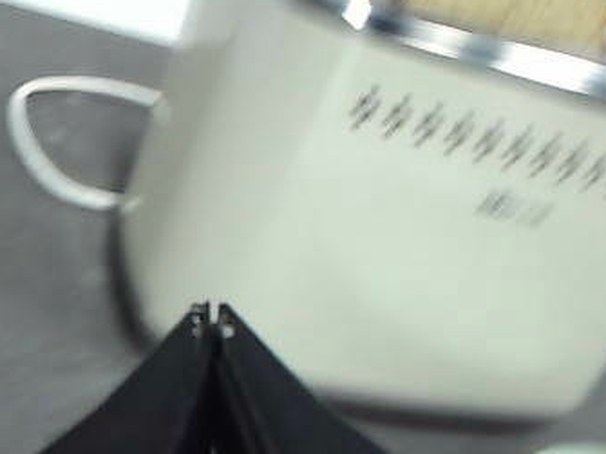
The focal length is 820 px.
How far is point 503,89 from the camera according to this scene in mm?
318

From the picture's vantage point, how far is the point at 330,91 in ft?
0.991

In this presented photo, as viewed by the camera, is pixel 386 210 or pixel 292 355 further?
pixel 292 355

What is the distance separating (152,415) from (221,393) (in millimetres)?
15

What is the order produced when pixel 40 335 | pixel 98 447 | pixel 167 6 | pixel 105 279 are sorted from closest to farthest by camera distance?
1. pixel 98 447
2. pixel 40 335
3. pixel 105 279
4. pixel 167 6

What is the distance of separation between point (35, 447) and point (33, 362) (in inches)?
1.85

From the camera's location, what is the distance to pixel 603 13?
375 millimetres

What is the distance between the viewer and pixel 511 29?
37.0 cm

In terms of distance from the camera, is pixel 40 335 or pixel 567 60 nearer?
pixel 567 60

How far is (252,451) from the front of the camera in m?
0.089

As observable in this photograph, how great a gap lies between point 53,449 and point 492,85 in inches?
10.27

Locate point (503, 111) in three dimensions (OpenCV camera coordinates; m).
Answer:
(0.076, -0.045, 0.323)

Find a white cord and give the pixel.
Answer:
(35, 163)

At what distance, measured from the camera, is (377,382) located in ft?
1.266

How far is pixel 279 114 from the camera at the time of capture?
30.9cm

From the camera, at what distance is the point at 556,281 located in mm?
380

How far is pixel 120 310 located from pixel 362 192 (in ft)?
0.477

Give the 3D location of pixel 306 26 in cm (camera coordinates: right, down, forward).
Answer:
(0.2, -7.3, 29.4)
